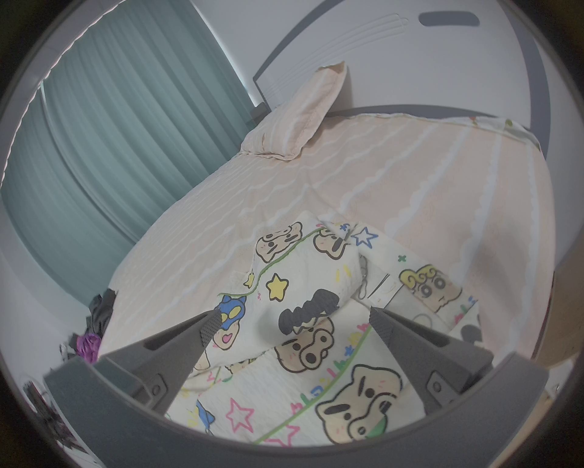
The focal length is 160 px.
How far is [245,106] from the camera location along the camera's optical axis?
1.21m

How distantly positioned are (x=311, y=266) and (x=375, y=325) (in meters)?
0.06

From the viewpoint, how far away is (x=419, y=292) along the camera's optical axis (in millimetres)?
96

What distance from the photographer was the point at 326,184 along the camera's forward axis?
250 millimetres

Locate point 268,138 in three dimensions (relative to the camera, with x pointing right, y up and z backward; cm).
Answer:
(-8.2, 33.6, -50.0)

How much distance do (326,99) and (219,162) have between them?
1.24m

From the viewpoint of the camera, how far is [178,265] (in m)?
0.31

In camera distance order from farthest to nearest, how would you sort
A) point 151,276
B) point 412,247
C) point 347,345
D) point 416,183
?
point 151,276
point 416,183
point 412,247
point 347,345

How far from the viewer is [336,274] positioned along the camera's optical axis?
0.361 ft

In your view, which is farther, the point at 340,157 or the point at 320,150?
the point at 320,150

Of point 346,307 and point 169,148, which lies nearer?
point 346,307

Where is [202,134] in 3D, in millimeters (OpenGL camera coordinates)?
(-793, 888, -1135)

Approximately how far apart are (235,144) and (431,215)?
163.2 cm

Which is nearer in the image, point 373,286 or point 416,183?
point 373,286

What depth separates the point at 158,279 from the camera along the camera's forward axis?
0.32 meters

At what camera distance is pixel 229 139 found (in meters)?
1.29

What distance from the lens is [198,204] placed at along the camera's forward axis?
0.58 meters

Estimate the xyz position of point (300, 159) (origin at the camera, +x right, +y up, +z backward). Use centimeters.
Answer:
(2.3, 19.3, -38.2)

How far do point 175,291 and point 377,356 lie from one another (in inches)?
12.75

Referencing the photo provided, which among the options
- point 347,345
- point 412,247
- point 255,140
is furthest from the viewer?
point 255,140

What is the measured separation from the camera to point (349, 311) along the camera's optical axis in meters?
0.12

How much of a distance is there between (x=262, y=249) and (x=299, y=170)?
0.783 feet

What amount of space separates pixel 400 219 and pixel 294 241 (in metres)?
0.12
